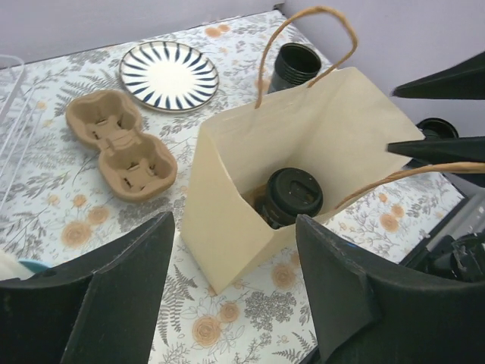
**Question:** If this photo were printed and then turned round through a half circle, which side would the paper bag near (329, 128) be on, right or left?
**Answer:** left

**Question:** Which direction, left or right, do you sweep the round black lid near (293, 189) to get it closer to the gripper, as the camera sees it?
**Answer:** left

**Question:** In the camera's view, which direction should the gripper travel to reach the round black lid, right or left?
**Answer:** right

